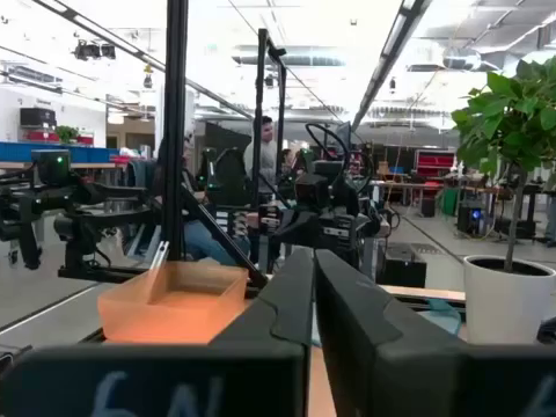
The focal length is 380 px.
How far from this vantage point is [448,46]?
4.837 m

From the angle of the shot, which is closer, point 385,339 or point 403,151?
point 385,339

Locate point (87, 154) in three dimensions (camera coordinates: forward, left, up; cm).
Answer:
(389.8, 195.3, 55.3)

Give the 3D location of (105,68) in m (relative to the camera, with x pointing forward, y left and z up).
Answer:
(5.269, 2.386, 1.939)

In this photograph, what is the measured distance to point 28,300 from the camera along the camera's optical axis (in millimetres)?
2728

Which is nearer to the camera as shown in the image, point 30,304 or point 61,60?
point 30,304

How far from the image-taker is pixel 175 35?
30.33 inches

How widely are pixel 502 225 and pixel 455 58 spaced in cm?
224.6

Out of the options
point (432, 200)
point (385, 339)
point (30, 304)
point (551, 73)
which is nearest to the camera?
point (385, 339)

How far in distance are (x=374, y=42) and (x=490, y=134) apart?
16.617 ft

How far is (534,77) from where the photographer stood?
1.622 feet

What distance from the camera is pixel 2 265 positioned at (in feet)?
11.289

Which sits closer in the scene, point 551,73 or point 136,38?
point 551,73

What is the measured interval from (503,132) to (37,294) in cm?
322.4

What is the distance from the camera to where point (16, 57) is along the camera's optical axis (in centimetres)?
504.4

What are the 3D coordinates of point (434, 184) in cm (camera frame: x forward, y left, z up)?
(562.3, -235.0, 35.5)

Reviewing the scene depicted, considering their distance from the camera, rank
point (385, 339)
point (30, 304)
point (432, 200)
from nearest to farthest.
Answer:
point (385, 339), point (30, 304), point (432, 200)

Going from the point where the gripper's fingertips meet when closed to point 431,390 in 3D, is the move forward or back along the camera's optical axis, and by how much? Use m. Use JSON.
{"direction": "back", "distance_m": 0.066}

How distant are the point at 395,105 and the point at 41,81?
4.892 m

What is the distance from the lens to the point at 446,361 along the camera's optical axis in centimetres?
4.1

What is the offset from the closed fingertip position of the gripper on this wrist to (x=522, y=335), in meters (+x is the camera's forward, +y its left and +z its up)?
(0.471, -0.371, -0.179)

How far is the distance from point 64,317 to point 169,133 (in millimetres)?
2252

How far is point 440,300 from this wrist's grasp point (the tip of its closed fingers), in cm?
74.2

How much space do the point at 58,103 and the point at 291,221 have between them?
229.89 inches

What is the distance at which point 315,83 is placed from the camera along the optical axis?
203.93 inches

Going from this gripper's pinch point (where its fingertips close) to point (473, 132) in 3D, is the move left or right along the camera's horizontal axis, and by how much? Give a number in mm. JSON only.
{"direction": "right", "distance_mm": 265}

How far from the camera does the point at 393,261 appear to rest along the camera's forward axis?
7.398ft
